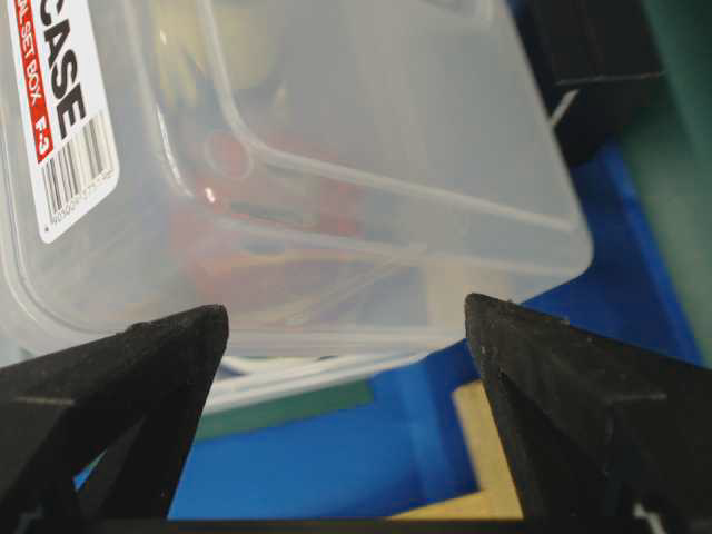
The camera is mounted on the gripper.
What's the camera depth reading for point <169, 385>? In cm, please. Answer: 12.2 cm
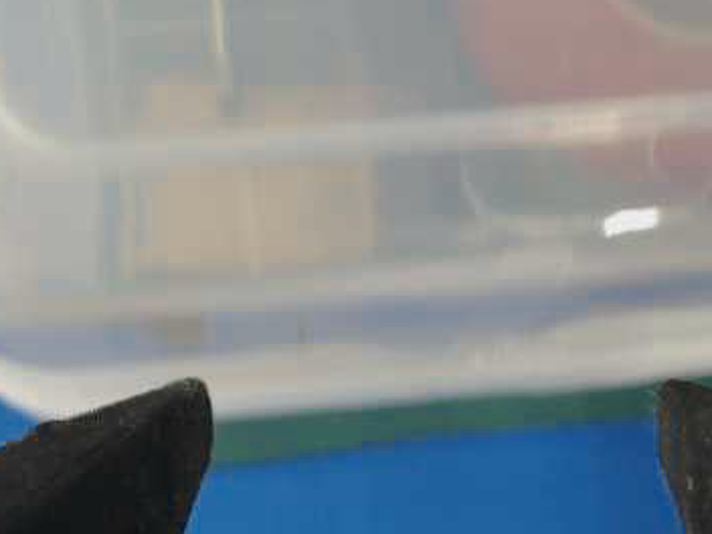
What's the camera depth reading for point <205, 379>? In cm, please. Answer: 20.5 cm
